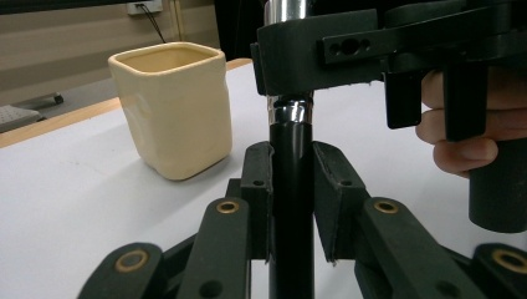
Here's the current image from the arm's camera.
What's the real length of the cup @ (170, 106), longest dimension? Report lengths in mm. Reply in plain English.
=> At full length, the cup @ (170, 106) measures close to 134 millimetres.
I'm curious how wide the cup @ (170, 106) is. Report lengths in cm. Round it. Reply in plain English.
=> The real-world width of the cup @ (170, 106) is close to 10 centimetres.
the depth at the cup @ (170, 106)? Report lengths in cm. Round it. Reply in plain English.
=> The camera is separated from the cup @ (170, 106) by 21 centimetres.
